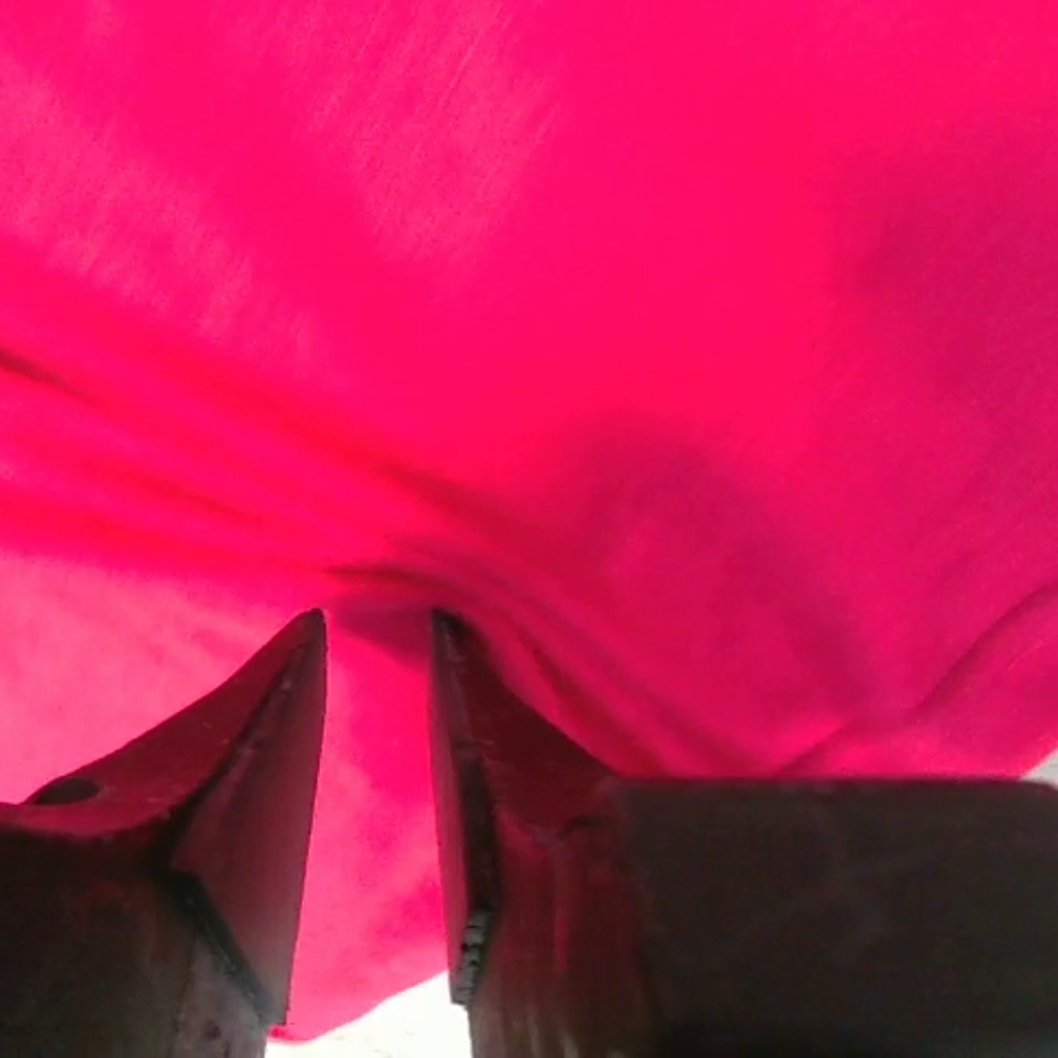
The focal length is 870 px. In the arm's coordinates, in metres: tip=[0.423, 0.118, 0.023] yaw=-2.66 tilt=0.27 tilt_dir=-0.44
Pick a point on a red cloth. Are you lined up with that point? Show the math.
Red cloth: pixel (644, 336)
Going straight down, the gripper lands at: (379, 613)
Gap right in the image: about 0.037 m
Gap up in the image: about 0.056 m
Image right, in the arm's axes = (cos(yaw), sin(yaw)) = (cos(-2.66), sin(-2.66)) = (-0.886, -0.463)
Image up, in the arm's axes = (-sin(yaw), cos(yaw)) = (0.463, -0.886)
Move = gap right * image right + gap up * image up = 0.037 * (-0.886, -0.463) + 0.056 * (0.463, -0.886) = (-0.007, -0.067) m
Goal = tip + move = (0.423, 0.118) + (-0.007, -0.067) = (0.416, 0.051) m
Length of the move = sqrt((-0.007)^2 + (-0.067)^2) = 0.067 m
Lined up (within 0.02 m)? 0.067 >= 0.02, so no
